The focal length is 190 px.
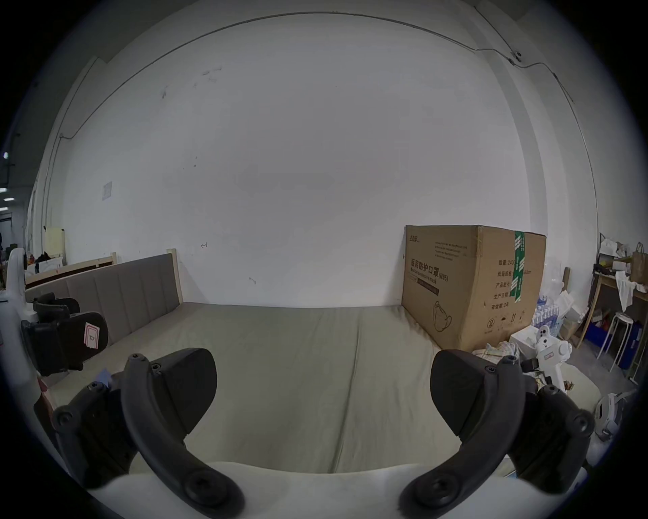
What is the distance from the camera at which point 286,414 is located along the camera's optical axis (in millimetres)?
384

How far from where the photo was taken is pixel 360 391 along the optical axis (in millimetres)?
470

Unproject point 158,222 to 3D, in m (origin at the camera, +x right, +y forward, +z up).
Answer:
(-1.235, 1.055, 0.278)

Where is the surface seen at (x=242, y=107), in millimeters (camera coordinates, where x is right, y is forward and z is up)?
(-537, 927, 1008)

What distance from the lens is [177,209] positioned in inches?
40.98

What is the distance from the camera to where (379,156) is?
0.974 meters

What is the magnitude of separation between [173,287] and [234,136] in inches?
41.93

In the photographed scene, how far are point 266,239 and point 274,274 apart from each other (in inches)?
8.26

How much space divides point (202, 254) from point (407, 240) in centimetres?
128.4

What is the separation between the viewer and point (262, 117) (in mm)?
943

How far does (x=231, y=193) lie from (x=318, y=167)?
1.782 feet

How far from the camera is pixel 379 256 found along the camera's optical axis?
1.071m

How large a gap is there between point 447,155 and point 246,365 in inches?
60.52

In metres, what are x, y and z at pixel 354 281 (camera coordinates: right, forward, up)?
(0.177, 1.097, -0.128)

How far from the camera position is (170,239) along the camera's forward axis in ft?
3.522

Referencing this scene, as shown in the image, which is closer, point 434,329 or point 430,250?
point 434,329

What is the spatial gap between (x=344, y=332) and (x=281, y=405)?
0.465 metres

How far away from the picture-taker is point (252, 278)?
43.49 inches

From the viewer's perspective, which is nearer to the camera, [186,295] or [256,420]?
[256,420]

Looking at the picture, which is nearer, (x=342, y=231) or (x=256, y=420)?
(x=256, y=420)

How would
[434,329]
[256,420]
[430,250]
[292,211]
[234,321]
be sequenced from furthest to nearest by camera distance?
1. [292,211]
2. [234,321]
3. [430,250]
4. [434,329]
5. [256,420]

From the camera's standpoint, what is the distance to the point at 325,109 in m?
0.931

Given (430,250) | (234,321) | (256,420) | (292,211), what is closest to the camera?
(256,420)
